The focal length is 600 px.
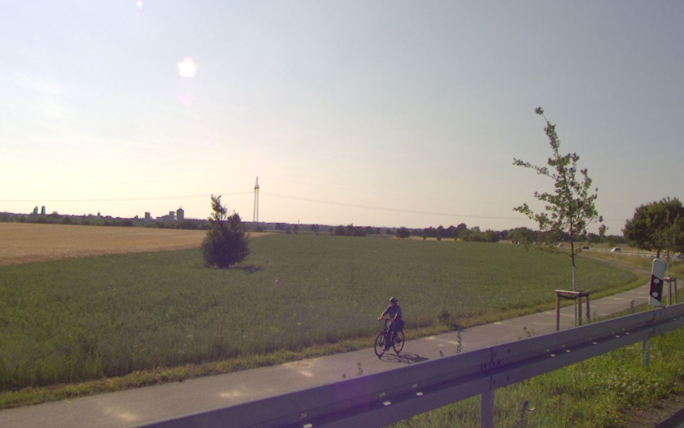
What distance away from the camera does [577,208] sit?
15.7 metres

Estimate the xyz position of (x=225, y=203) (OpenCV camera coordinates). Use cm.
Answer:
(-1097, -89, 5577)

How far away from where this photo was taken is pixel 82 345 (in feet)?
45.0

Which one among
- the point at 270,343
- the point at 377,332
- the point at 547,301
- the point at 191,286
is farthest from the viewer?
the point at 547,301

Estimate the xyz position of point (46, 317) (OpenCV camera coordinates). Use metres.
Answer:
(-9.46, 3.17, 18.16)

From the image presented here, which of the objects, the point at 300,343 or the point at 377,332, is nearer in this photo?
the point at 300,343

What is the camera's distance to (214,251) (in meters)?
54.4

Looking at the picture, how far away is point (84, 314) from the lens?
19.7m

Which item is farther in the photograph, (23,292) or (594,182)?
(23,292)

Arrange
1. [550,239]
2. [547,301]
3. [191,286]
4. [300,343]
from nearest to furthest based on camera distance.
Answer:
1. [550,239]
2. [300,343]
3. [191,286]
4. [547,301]

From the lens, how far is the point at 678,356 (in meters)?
8.73

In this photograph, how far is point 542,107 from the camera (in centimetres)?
1566

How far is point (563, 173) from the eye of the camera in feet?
52.4

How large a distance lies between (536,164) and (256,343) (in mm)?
8966

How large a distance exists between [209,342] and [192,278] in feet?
75.3

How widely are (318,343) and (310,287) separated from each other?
17928 mm

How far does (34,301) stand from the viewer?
74.6ft

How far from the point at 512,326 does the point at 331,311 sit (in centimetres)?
795

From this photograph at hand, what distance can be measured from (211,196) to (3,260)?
18994 mm

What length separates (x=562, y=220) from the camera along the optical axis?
16.0 m

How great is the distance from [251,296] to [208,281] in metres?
7.34

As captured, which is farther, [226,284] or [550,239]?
[226,284]

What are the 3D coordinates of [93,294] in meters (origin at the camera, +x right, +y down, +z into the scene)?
(-11.23, 3.50, 25.89)
